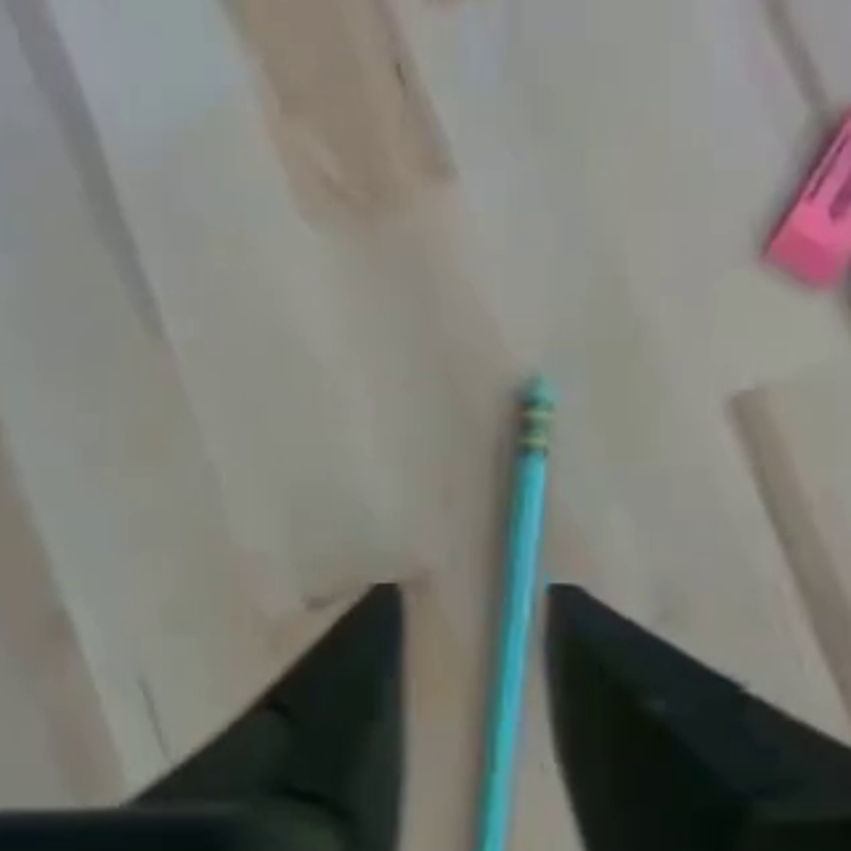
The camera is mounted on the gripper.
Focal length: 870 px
1. So if I just push forward from here, do I pass within 50 mm of the thin teal pen?
Yes.
